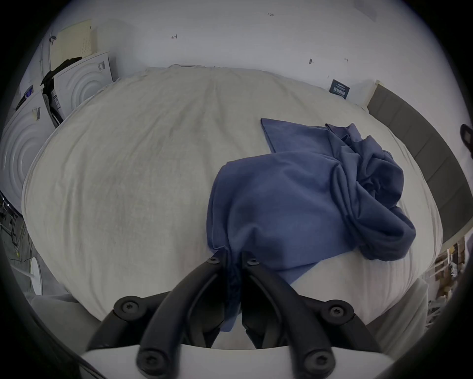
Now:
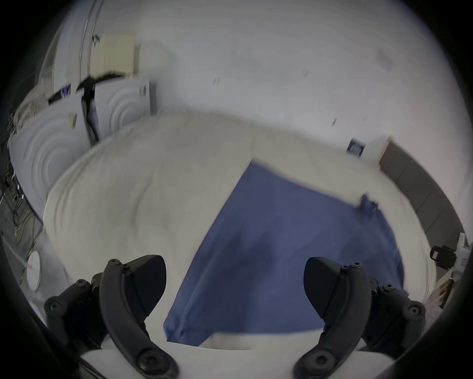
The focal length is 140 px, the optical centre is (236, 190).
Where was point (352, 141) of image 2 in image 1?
[334, 82]
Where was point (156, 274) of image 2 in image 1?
on the gripper
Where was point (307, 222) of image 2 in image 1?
[261, 130]
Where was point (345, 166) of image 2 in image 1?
[325, 99]
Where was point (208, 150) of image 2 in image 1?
[151, 89]
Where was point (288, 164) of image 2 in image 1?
[245, 86]
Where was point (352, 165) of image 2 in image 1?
[335, 101]
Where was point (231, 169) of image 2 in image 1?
[169, 95]
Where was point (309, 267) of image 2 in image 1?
on the gripper
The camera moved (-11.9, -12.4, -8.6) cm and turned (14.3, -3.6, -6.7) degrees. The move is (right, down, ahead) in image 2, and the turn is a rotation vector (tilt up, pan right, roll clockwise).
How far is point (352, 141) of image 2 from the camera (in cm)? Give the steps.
Match in image 1: (334, 82)
Lens distortion: too large to triangulate
Estimated depth ≈ 89.6 cm
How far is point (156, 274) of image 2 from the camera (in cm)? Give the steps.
Match in image 1: it moves with the camera, so can't triangulate
Estimated depth ≈ 7.5 cm
